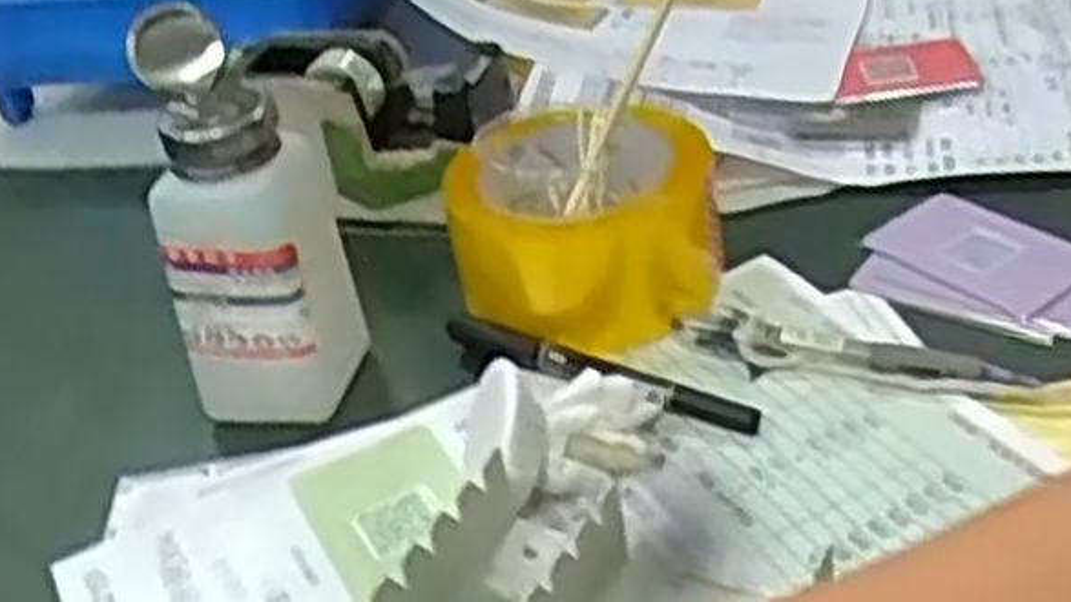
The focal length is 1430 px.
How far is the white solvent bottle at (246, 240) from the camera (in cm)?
53.2
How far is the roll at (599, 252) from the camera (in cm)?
58.9
